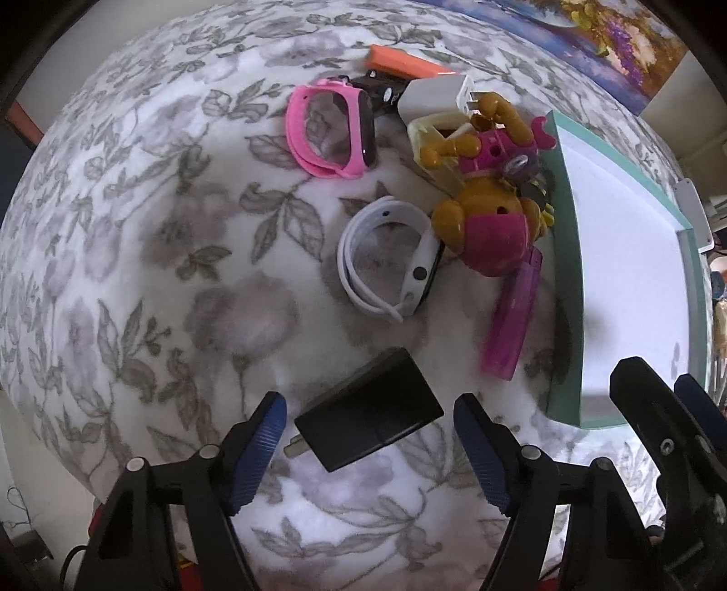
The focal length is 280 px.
**Question:** From where the camera is, is the point at [570, 193] the more distant one compared to the point at [370, 400]?
**Answer:** yes

**Question:** Could you estimate how far the point at [188, 359] is from the camera, in mm?
**Answer:** ~130 mm

**Question:** The point at [158, 411] from the point at [370, 400], distance, in mm?
**Answer:** ~130 mm

**Question:** Find the distance between the point at [158, 411] and the camera. [mm]
**Answer:** ~124 mm

**Question:** What is the depth value of the point at [218, 264], in mm?
**Answer:** ~137 mm

**Question:** What distance separates the point at [397, 204] from the camera, in mm?
**Answer:** ~130 mm

**Question:** Judging from the image, how far is the point at [218, 264] from the point at [188, 359], in mm?
**Answer:** ~55 mm

**Question:** Give me the depth of the point at [513, 464]. [mm]
**Answer:** ~66 mm

